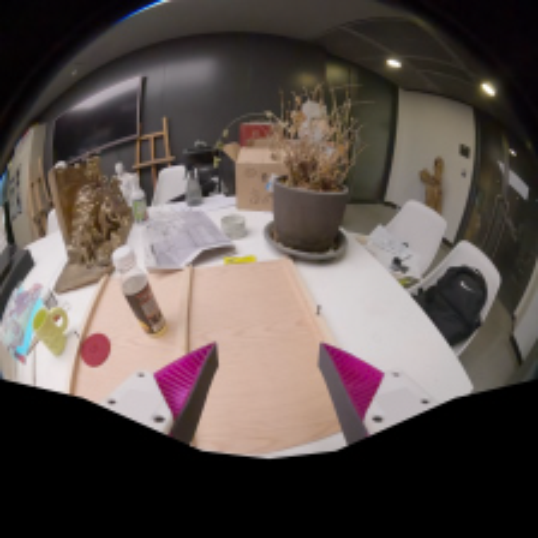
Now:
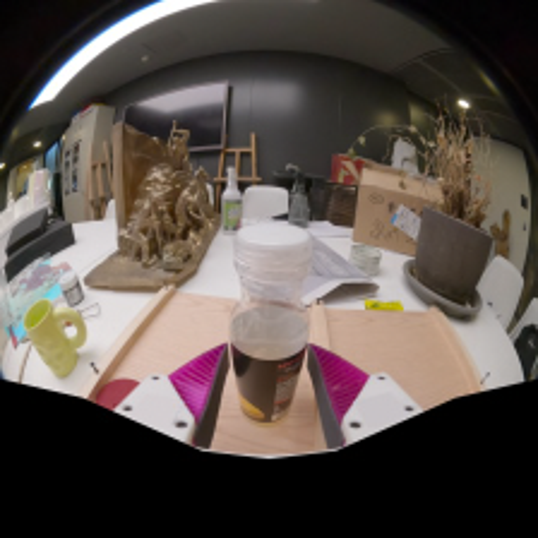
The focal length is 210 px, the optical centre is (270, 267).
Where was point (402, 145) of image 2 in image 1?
[311, 105]
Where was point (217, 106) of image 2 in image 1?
[131, 100]
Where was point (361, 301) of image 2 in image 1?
[222, 259]
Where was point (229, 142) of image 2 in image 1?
[143, 130]
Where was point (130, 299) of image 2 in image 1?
[85, 291]
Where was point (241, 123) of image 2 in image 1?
[155, 109]
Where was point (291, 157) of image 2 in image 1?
[202, 130]
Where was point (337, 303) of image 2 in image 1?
[205, 264]
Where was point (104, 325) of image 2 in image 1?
[75, 312]
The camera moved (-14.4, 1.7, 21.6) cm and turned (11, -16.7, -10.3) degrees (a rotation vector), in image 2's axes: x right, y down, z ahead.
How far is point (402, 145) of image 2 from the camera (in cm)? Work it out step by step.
Match in image 1: (311, 105)
Lens distortion: too large to triangulate
Estimated depth ~ 152.0 cm
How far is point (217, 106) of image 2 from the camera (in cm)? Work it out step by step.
Match in image 1: (131, 100)
Lens distortion: too large to triangulate
Estimated depth ~ 173.3 cm
